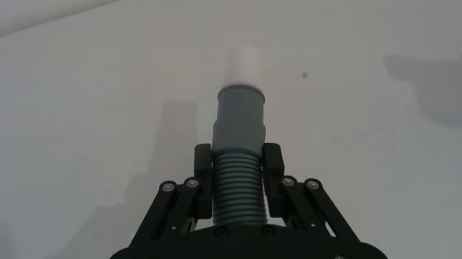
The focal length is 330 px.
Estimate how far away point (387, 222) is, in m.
0.22
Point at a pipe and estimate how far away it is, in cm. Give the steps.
Location: (236, 195)
Endpoints: (212, 154), (262, 154)
Apparent size = 262 − 212 = 50 px
Physical size ≈ 2.6 cm
Distance = focal length × physical size / apparent size = 330 × 2.6 / 50 = 17.2 cm
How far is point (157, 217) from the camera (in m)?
0.14
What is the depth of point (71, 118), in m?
0.25
